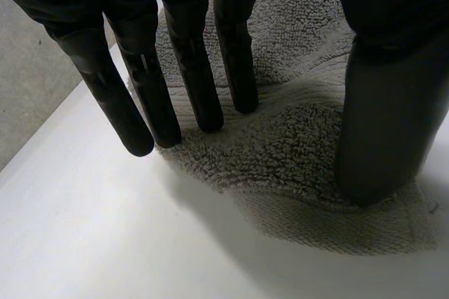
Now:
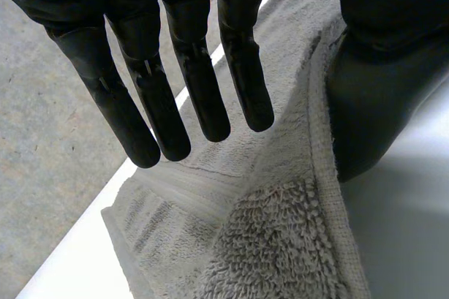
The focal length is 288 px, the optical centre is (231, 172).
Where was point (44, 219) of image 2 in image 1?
[13, 114]
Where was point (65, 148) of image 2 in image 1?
[31, 42]
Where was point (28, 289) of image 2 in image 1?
[3, 176]
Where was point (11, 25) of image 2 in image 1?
out of view
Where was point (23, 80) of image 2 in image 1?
out of view
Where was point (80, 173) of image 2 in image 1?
[49, 71]
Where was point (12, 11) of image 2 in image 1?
out of view
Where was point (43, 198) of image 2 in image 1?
[10, 92]
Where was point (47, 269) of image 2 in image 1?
[20, 160]
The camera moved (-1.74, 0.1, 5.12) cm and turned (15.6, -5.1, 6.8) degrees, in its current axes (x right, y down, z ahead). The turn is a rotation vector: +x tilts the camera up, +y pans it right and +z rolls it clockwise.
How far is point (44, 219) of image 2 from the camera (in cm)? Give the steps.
Match in image 1: (13, 114)
Lens distortion: small
Without the rotation = (13, 114) rotated by (-15.6, 5.1, -6.8) degrees = (51, 217)
Shift in x = 51 - 44 = 7 px, too small to triangulate
Estimated depth ≈ 58.5 cm
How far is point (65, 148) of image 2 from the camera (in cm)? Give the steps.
Match in image 1: (31, 42)
Lens distortion: small
Without the rotation = (31, 42) rotated by (-15.6, 5.1, -6.8) degrees = (71, 152)
Shift in x = 71 - 65 = 6 px, too small to triangulate
Estimated depth ≈ 59.5 cm
